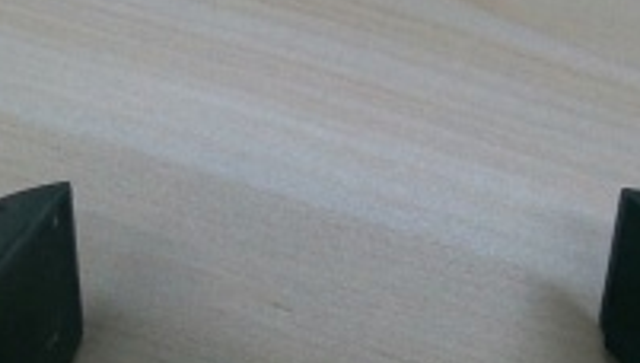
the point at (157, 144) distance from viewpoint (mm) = 118
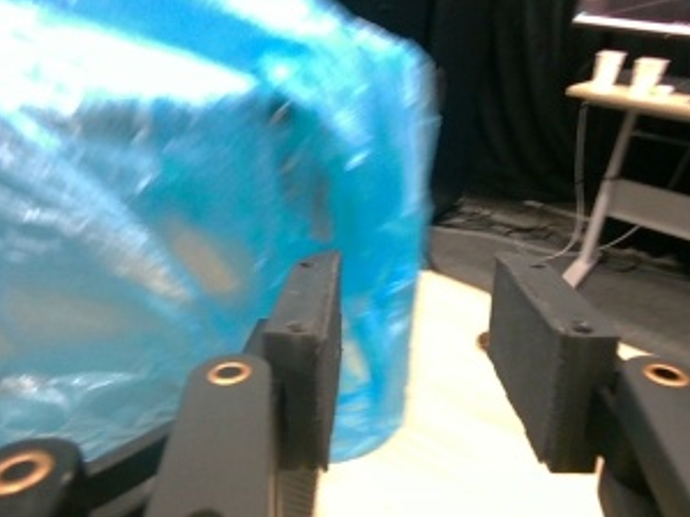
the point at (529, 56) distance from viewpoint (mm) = 2067
